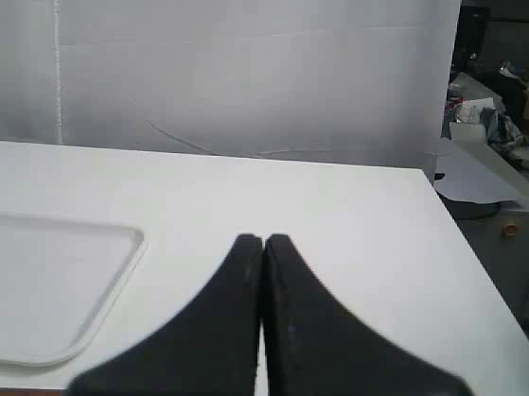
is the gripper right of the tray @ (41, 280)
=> yes
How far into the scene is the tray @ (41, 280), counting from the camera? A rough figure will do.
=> Around 438 millimeters.
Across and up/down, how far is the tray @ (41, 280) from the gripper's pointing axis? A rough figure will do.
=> Left 199 millimeters and down 182 millimeters.
